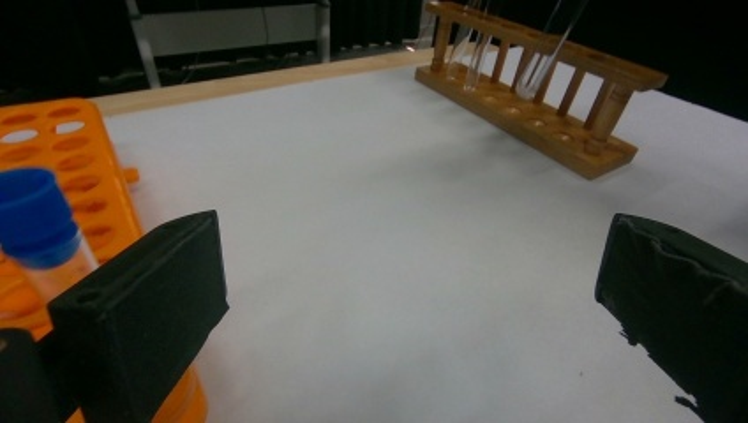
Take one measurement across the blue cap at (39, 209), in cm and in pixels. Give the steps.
Physical span ≈ 2.3 cm
Edges: (39, 168), (39, 267)
Span in pixels = 267 - 168 = 99 px
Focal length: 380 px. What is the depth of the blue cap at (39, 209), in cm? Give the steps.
Depth = focal length * physical span / span in pixels = 380 * 2.3 / 99 = 8.8 cm
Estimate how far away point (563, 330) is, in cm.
20.3
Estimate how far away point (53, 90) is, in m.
1.430
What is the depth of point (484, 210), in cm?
27.7
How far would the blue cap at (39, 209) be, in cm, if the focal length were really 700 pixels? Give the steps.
Depth = focal length * physical span / span in pixels = 700 * 2.3 / 99 = 16.3 cm
